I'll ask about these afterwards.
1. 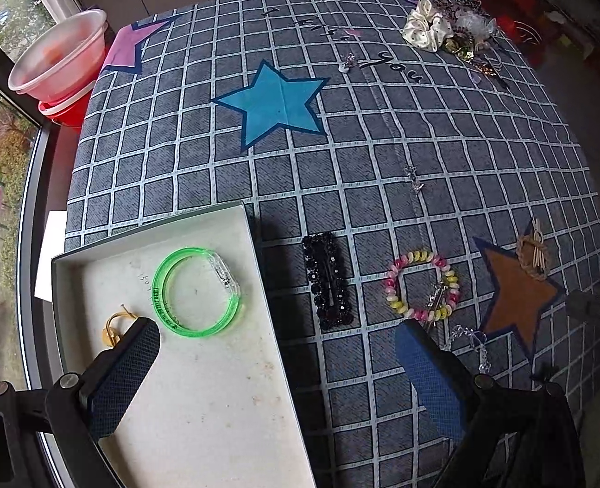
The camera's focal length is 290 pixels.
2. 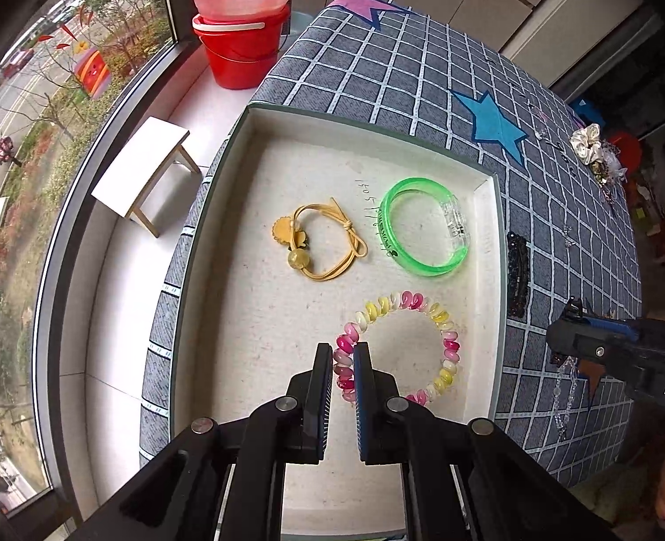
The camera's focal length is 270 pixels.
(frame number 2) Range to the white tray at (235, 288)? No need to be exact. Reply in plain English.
The depth is 7 inches.
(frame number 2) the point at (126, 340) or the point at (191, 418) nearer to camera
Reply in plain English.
The point at (191, 418) is closest.
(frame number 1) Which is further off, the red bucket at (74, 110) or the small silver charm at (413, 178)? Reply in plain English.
Looks like the red bucket.
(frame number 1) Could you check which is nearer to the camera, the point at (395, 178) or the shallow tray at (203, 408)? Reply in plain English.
The shallow tray at (203, 408) sits closer.
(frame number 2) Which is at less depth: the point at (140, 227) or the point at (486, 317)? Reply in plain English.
The point at (486, 317), it seems.
